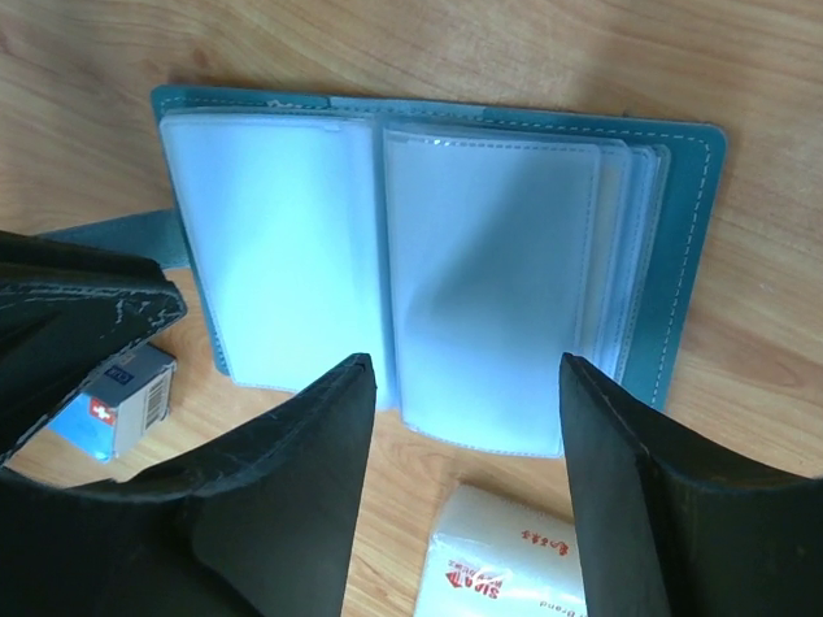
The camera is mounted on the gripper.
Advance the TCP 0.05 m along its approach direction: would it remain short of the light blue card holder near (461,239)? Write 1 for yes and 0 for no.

0

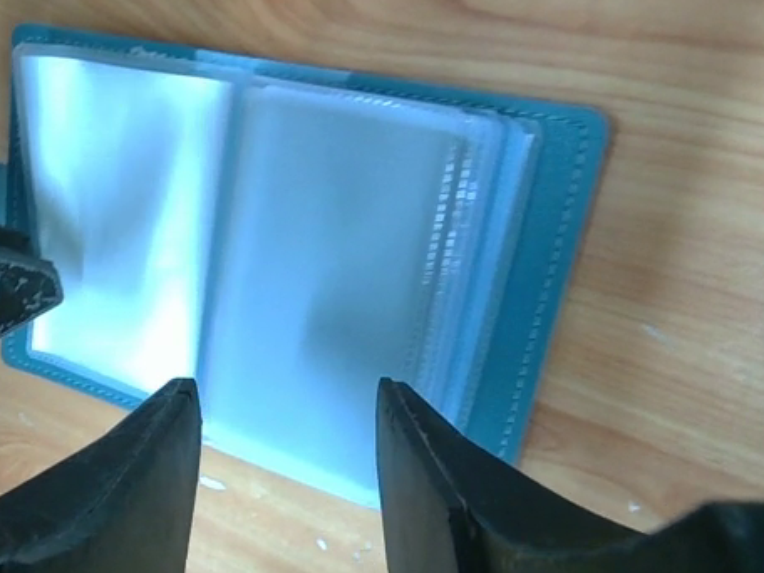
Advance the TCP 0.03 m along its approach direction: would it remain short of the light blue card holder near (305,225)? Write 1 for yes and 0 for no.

1

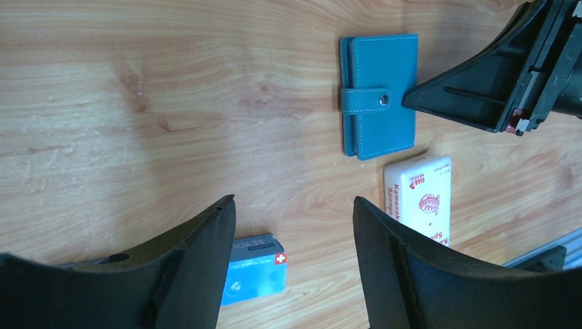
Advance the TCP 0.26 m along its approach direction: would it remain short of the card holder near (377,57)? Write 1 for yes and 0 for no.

0

